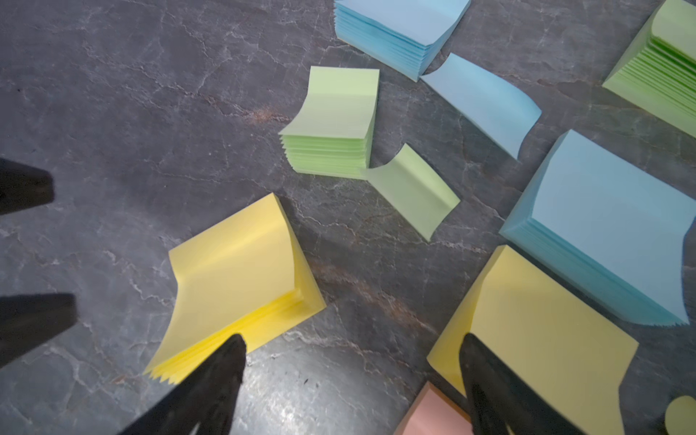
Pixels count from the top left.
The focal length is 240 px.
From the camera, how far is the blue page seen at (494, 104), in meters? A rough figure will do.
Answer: 0.17 meters
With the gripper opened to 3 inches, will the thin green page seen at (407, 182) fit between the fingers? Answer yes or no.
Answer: Yes
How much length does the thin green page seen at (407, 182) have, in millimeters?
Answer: 50 millimeters
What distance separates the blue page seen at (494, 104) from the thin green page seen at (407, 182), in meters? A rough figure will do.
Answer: 0.08 meters
